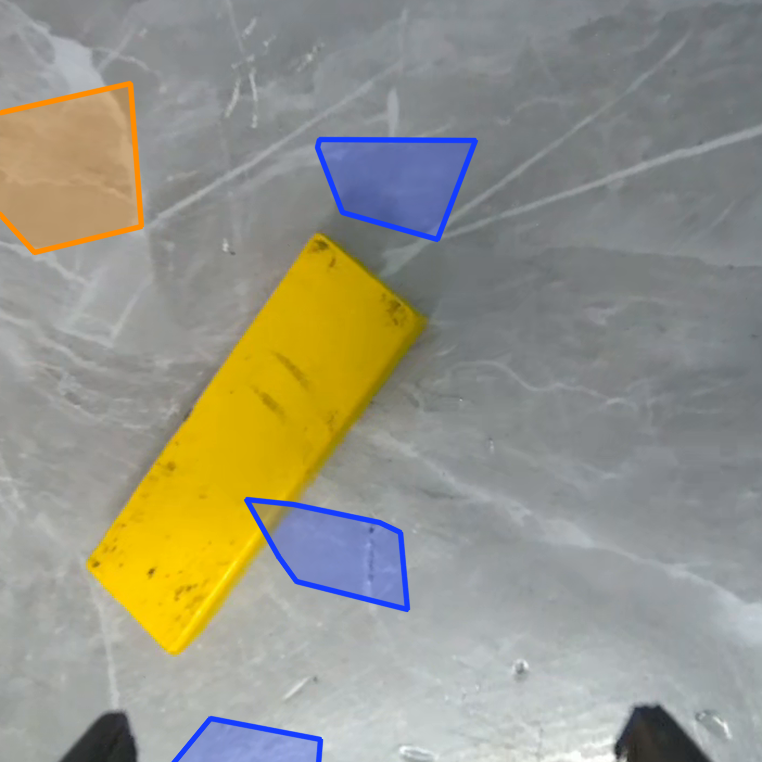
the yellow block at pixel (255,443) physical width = 3.0 centimeters
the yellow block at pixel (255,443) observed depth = 16.0 centimeters
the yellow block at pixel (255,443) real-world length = 9.0 centimeters
